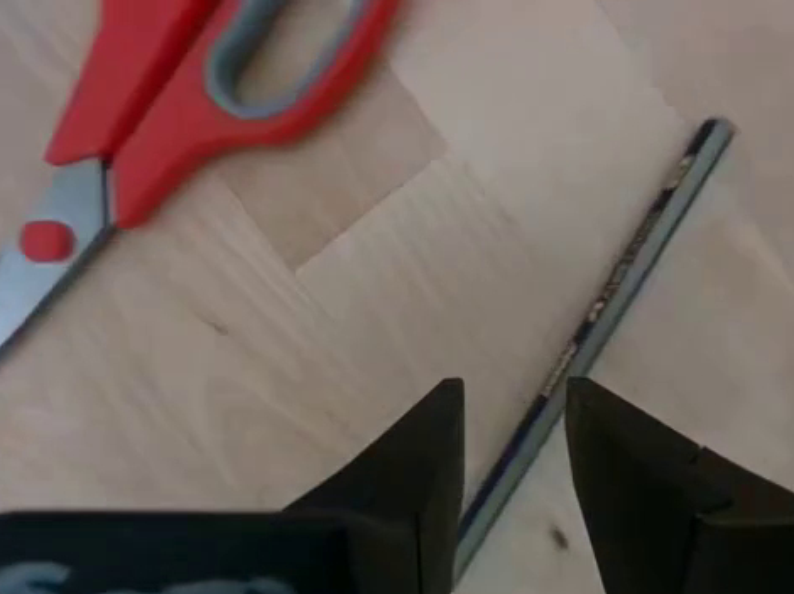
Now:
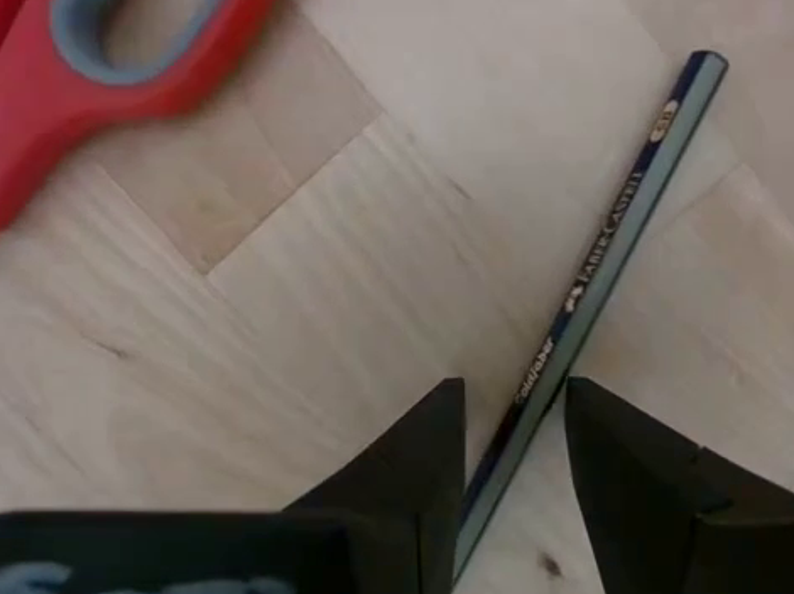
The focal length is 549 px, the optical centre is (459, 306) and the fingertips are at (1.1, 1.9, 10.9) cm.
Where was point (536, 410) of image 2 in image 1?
[559, 401]
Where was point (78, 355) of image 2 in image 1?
[188, 329]
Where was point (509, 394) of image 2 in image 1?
[536, 388]
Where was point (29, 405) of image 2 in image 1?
[145, 368]
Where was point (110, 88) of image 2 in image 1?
[239, 121]
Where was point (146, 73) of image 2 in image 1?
[266, 111]
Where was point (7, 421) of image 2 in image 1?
[128, 381]
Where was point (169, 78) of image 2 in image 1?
[286, 117]
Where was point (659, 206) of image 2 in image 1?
[672, 240]
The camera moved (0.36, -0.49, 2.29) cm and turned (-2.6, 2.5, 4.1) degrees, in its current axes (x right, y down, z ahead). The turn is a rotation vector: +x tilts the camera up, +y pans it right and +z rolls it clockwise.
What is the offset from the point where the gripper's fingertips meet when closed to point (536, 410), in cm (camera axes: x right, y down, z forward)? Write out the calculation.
In image 1: (559, 401)
Lens distortion: small
Corrected for the turn = (559, 401) rotated by (2.6, -2.5, -4.1) degrees = (539, 369)
Shift in y = 369 - 410 = -41 px
Pixels from centre = 369 - 306 = 63 px
Depth = (focal length * move down - pixels from centre * move ahead) / shift = (549 * (-0.49) - 63 * 2.29) / (-41) = (-269.01 - 144.27) / (-41) = -413.28 / (-41) = 10.1 cm
Right of the camera = (x - centre x) * depth / focal length = (536 - 459) * 10.1 / 549 = 1.4 cm
Down from the camera = (y - centre y) * depth / focal length = (410 - 306) * 10.1 / 549 = 1.9 cm
From the fingertips = (right, down, depth) - fingertips = (1.4, 1.9, 10.1) - (1.1, 1.9, 10.9) = (0.3, 0.0, -0.8) cm
Between the fingers? yes
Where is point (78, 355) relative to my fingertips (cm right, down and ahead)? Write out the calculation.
In image 1: (188, 329)
Lens distortion: small
Corrected for the turn = (188, 329) rotated by (2.6, -2.5, -4.1) degrees = (160, 325)
Shift in x = 160 - 78 = 82 px
Pixels from centre = 160 - 459 = -299 px
Depth = (focal length * move right - pixels from centre * move ahead) / shift = (549 * 0.36 - (-299) * 2.29) / 82 = (197.64 - (-684.71)) / 82 = 882.35 / 82 = 10.8 cm
Right of the camera = (x - centre x) * depth / focal length = (78 - 459) * 10.8 / 549 = -7.5 cm
Down from the camera = (y - centre y) * depth / focal length = (355 - 306) * 10.8 / 549 = 1.0 cm
From the fingertips = (right, down, depth) - fingertips = (-7.5, 1.0, 10.8) - (1.1, 1.9, 10.9) = (-8.6, -0.9, -0.1) cm
Between the fingers? no
